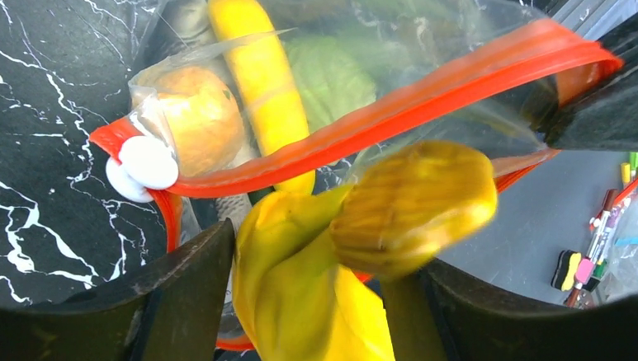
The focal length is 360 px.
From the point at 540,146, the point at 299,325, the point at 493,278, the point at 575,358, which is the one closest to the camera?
the point at 575,358

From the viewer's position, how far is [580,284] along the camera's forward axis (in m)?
0.67

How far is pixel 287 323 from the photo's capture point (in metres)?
0.12

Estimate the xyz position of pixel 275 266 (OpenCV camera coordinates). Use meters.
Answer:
(-0.017, 0.033, 0.135)

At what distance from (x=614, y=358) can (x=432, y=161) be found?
0.07 m

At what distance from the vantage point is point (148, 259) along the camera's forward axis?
0.30m

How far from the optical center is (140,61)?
26.3cm

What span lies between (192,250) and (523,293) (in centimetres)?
66.2

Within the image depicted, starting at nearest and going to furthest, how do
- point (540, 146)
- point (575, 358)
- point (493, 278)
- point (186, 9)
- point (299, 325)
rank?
1. point (575, 358)
2. point (540, 146)
3. point (299, 325)
4. point (186, 9)
5. point (493, 278)

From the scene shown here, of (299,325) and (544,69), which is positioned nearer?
(544,69)

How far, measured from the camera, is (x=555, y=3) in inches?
18.94

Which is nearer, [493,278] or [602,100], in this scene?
[602,100]

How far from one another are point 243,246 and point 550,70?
0.12m

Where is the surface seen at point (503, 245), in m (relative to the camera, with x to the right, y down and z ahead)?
(0.282, 0.099, 0.552)

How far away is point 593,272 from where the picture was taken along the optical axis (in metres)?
0.68

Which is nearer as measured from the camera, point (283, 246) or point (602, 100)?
point (602, 100)

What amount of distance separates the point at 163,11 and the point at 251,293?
0.759ft

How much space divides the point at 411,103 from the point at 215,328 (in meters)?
0.10

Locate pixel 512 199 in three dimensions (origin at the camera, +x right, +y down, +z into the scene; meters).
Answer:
(0.286, 0.027, 0.534)

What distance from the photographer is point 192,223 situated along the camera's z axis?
0.31 m

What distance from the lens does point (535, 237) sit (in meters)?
0.59

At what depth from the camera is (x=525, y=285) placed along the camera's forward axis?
612mm

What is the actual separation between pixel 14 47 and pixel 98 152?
0.275ft
